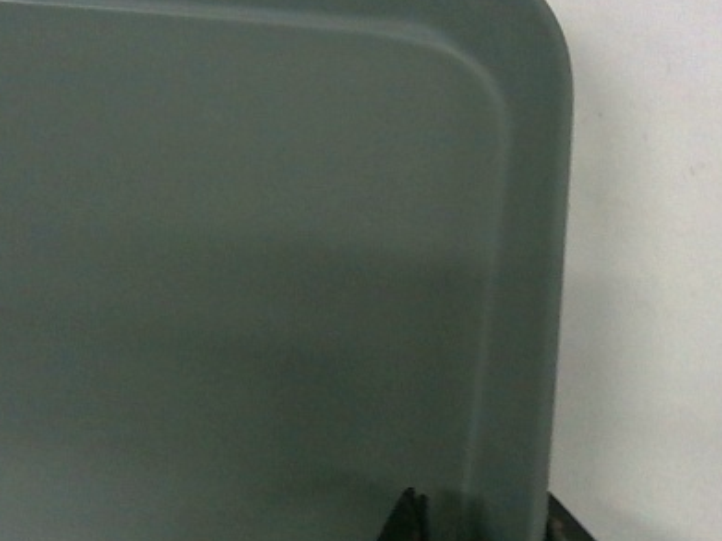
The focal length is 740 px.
Which of the surface at column 608, row 311 and the surface at column 530, row 436 is at the front, depth-wise?
1. the surface at column 530, row 436
2. the surface at column 608, row 311
-> 1
How far does the camera sit from the surface at column 665, row 405?
1. 0.485 meters
2. 0.110 meters
3. 1.018 meters
4. 0.231 meters
-> 2
Which is the more faraway one, the surface at column 442, row 458 or the surface at column 233, row 41?
1. the surface at column 442, row 458
2. the surface at column 233, row 41
-> 2
